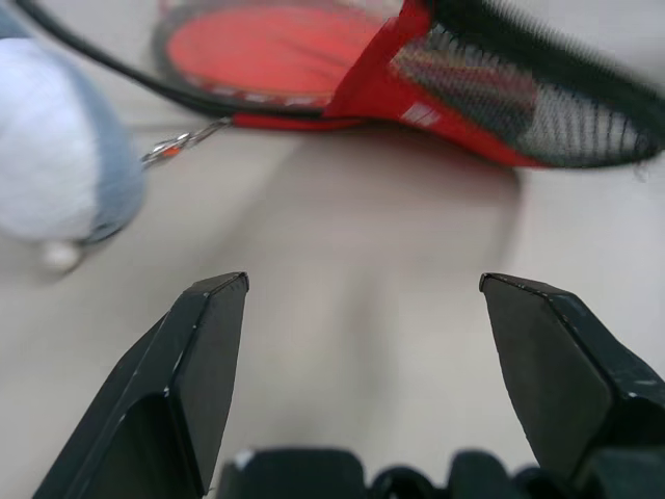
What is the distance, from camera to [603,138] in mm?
170

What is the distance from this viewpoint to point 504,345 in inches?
3.67

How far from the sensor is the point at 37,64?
14.6cm

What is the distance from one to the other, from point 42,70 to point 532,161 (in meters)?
0.216

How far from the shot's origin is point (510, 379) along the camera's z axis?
8.9cm

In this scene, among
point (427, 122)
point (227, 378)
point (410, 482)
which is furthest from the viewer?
point (427, 122)

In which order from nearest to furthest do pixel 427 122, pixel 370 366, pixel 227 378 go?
pixel 227 378 → pixel 370 366 → pixel 427 122

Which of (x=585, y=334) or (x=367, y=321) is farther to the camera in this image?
(x=367, y=321)

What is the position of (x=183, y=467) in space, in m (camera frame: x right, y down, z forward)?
(-0.023, 0.034, 0.064)

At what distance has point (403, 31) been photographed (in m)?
0.154

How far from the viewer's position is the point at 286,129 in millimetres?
248

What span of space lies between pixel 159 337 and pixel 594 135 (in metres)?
0.185

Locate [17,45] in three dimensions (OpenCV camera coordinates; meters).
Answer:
(-0.113, -0.075, 0.146)

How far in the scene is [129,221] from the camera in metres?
0.196

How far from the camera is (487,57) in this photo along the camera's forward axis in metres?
0.152

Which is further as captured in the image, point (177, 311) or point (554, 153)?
point (554, 153)

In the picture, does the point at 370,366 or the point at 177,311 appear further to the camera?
the point at 370,366

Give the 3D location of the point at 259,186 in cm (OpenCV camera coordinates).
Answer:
(-3.9, -3.5, 22.1)

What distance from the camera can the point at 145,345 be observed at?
0.066 metres

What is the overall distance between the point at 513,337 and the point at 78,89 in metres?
0.170

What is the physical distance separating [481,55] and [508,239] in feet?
0.309

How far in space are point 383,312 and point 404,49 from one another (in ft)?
0.354

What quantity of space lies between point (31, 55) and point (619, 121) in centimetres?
22.1
